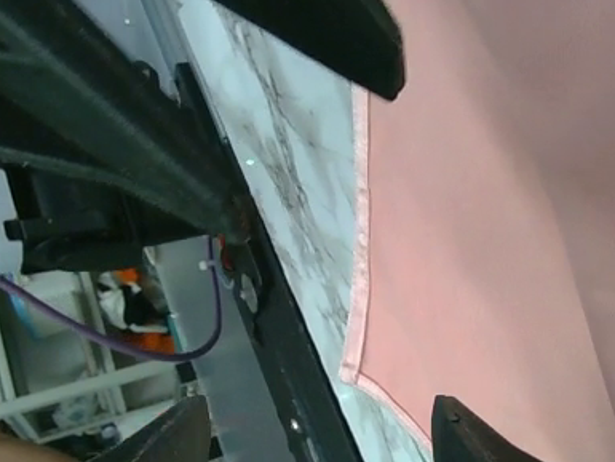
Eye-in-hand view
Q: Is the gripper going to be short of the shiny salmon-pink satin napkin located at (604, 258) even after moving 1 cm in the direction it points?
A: Yes
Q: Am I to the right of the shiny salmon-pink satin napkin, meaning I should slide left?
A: No
